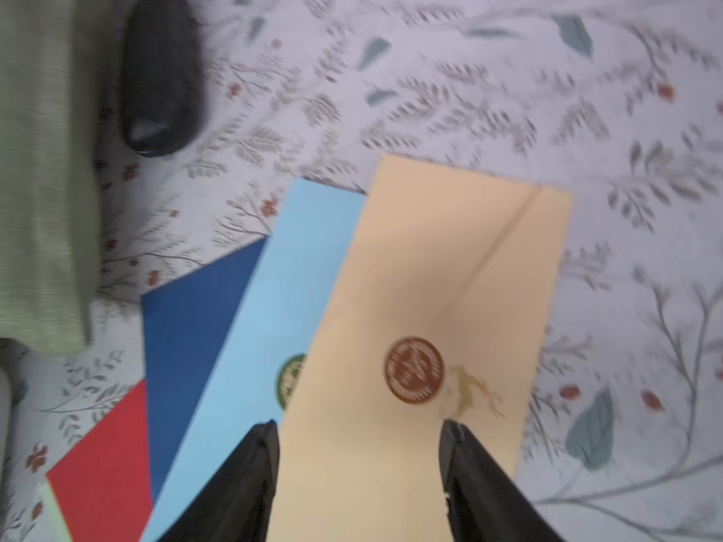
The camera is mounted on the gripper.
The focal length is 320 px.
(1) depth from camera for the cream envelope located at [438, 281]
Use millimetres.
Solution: around 177 millimetres
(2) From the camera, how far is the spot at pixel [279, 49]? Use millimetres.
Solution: around 258 millimetres
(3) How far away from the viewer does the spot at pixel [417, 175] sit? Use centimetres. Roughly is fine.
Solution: around 20 centimetres
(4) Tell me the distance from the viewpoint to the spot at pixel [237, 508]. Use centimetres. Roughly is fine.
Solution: around 7 centimetres
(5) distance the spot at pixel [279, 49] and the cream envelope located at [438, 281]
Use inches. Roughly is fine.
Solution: around 9 inches
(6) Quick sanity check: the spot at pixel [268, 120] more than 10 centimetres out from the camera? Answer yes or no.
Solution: yes
